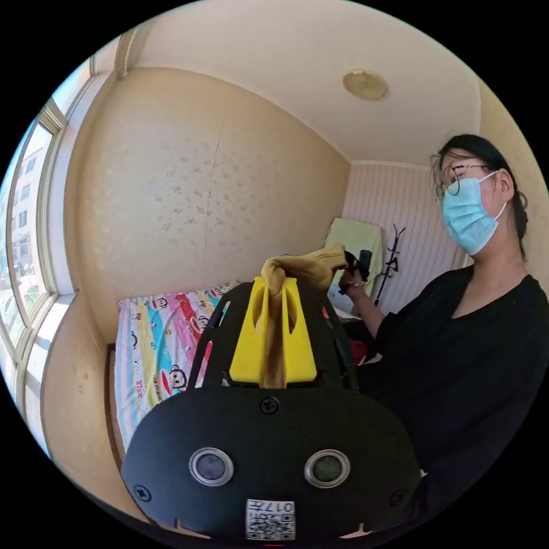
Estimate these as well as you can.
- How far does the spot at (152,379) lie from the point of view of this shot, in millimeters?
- Approximately 632 millimeters
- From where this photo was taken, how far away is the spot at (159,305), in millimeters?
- Approximately 1219 millimeters
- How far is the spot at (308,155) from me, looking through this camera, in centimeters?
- Approximately 182.4 centimeters
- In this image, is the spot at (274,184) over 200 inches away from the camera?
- No
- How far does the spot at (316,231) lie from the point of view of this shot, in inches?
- Approximately 99.7 inches
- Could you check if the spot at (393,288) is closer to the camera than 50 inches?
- No
